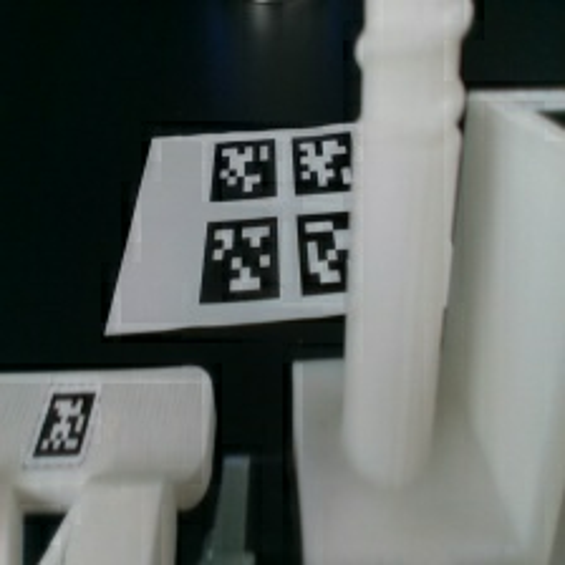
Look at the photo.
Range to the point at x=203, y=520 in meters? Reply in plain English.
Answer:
The depth is 0.175 m.
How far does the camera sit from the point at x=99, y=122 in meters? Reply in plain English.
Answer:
The point at x=99, y=122 sits about 0.346 m away.
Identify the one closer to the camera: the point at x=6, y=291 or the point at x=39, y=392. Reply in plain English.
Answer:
The point at x=39, y=392 is closer to the camera.
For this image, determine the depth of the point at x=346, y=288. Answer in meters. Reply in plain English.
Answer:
Estimated at 0.240 m.
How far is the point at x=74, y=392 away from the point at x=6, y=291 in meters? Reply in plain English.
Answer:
Around 0.104 m.
